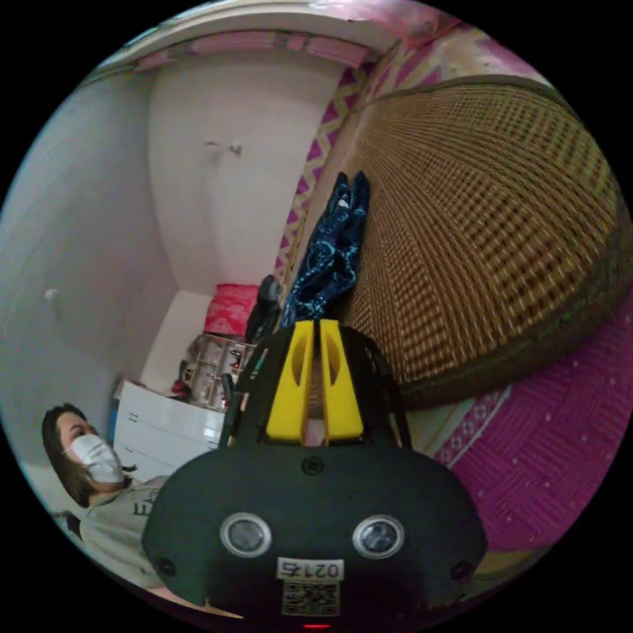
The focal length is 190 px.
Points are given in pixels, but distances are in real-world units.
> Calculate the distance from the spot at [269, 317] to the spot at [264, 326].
Roughly 5.7 cm.
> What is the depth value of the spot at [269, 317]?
Roughly 107.6 cm.
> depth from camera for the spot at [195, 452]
Roughly 222.0 cm.
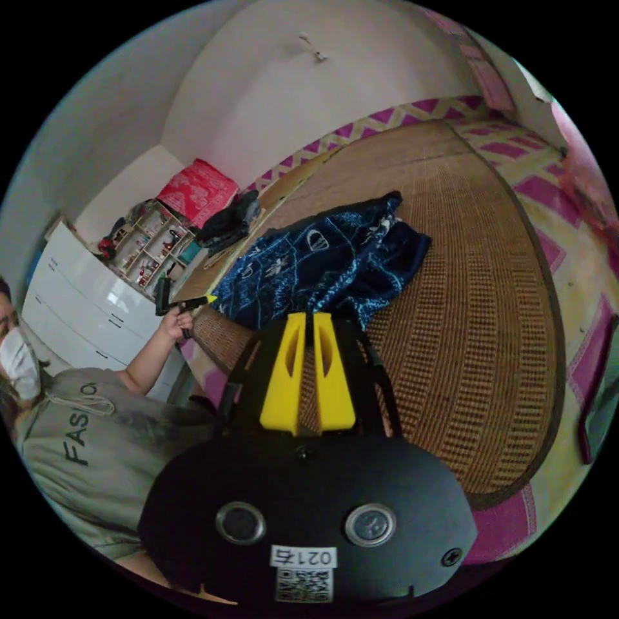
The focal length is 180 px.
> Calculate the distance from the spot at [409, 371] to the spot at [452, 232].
Roughly 29.0 cm.
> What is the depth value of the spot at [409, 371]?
Roughly 21.7 cm.
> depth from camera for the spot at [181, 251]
Roughly 286.0 cm.
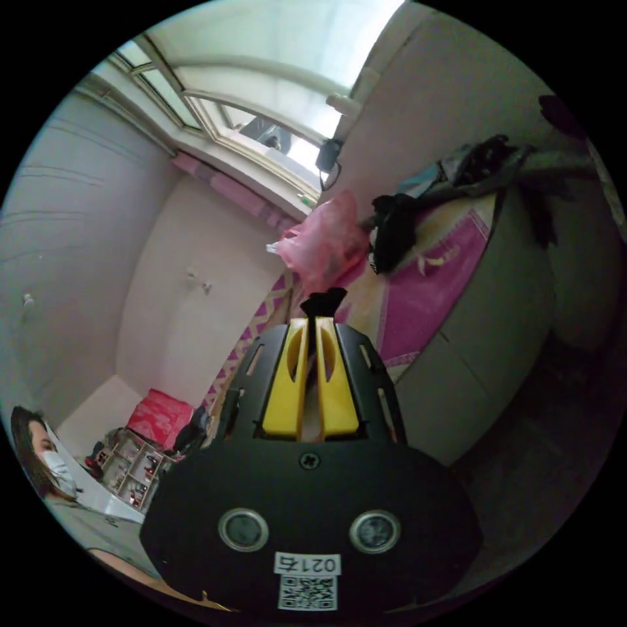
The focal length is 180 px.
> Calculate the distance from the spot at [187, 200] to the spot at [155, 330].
Roughly 236.3 cm.
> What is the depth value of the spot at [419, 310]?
Roughly 27.2 cm.
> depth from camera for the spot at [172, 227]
Roughly 232.8 cm.
